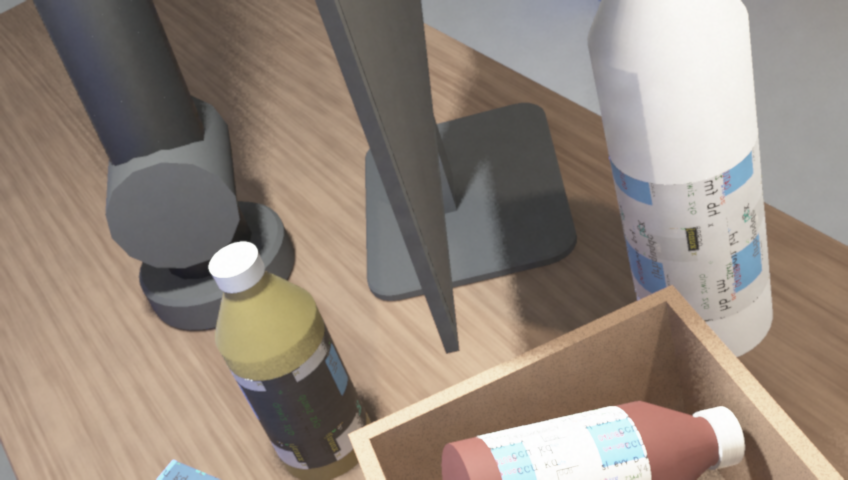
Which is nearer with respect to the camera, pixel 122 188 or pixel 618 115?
pixel 618 115

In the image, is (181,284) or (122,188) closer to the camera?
(122,188)

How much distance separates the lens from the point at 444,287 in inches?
23.33

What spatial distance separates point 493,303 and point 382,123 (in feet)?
1.059

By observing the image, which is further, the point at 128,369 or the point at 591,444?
the point at 128,369

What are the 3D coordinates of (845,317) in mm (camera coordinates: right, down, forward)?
(279, 51, 707)

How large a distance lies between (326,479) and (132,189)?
0.844 ft

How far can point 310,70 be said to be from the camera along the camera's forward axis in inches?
45.36

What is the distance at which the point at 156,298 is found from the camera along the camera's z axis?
866 millimetres

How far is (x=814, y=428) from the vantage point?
649 mm

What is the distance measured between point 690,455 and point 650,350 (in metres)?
0.101

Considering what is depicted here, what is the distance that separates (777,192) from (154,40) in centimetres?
168.3

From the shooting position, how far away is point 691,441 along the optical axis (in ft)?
1.724

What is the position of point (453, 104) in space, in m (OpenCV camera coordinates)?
(0.028, -0.130, 1.027)

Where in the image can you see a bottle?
(603, 447)

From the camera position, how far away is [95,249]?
1003 mm

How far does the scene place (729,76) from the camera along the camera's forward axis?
575 millimetres

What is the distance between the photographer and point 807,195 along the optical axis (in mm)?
2141
